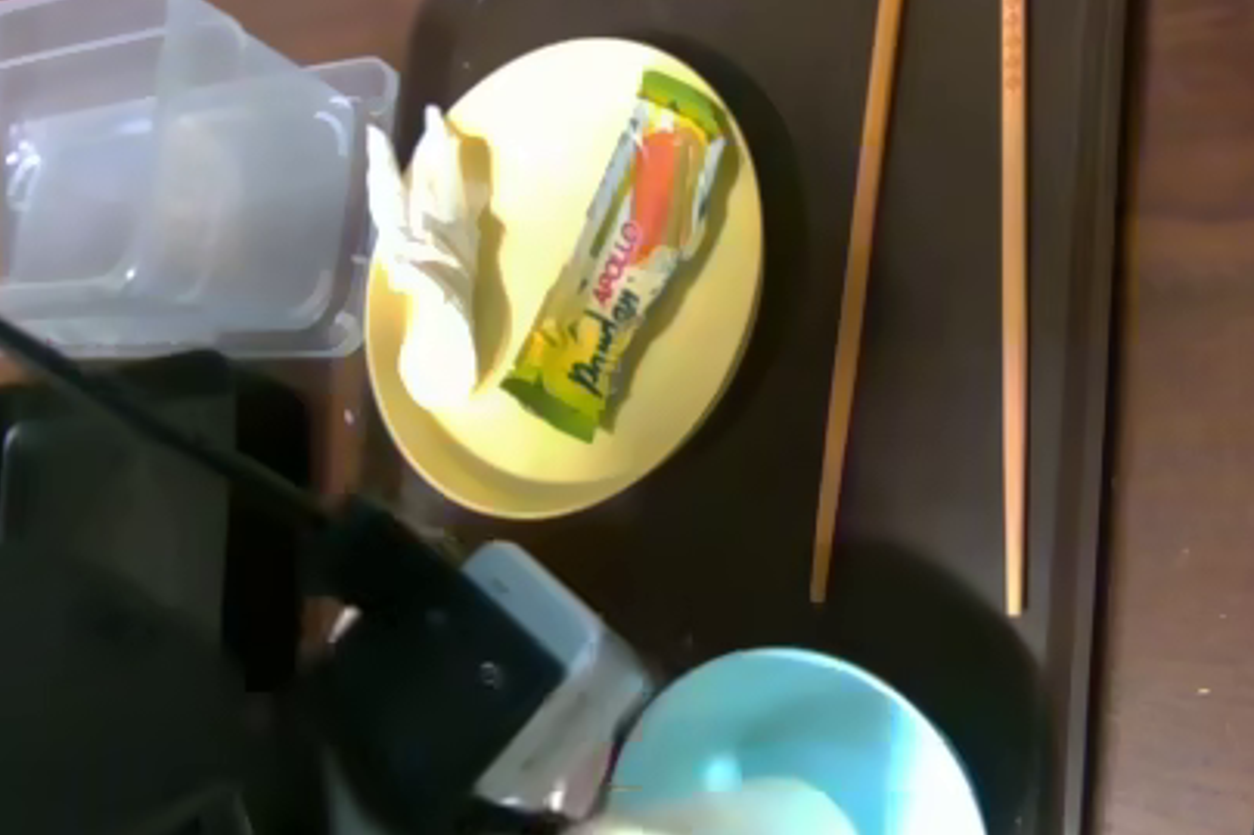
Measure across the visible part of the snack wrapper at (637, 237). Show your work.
Actual size: about 13.0 cm
Edges: (553, 420), (704, 93)
Size in pixels = sqrt((704 - 553)^2 + (420 - 93)^2) = 360 px
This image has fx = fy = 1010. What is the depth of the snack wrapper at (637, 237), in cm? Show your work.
Distance from the camera = focal length * actual size / size in pixels = 1010 * 13.0 / 360 = 36.5 cm
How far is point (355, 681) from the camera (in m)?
0.19
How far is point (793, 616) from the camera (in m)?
0.34
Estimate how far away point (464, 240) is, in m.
0.41
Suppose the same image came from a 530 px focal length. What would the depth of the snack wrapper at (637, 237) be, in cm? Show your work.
Distance from the camera = focal length * actual size / size in pixels = 530 * 13.0 / 360 = 19.1 cm
